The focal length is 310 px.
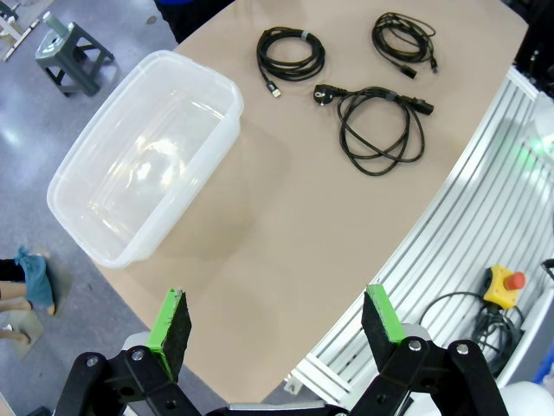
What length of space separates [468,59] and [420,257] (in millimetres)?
463

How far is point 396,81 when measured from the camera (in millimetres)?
546

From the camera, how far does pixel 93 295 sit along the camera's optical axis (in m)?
1.402

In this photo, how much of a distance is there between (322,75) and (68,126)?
5.820ft

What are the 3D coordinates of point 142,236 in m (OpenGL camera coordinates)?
(-0.188, -0.032, -0.416)

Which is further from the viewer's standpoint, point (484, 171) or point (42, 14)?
point (42, 14)

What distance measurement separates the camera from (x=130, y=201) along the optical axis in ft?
1.726

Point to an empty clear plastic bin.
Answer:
(87, 225)

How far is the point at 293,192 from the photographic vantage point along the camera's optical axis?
0.518 meters

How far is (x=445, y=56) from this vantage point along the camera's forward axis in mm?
552

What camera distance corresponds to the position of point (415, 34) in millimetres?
558

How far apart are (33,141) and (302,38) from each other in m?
1.998

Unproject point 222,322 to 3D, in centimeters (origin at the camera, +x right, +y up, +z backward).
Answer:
(-8.5, -17.8, -48.4)

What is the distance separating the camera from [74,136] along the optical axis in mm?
1604

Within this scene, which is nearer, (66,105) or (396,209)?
(396,209)

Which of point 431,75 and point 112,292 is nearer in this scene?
point 431,75

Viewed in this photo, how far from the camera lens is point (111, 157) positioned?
528 millimetres

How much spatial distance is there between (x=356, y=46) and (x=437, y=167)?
29.5 cm
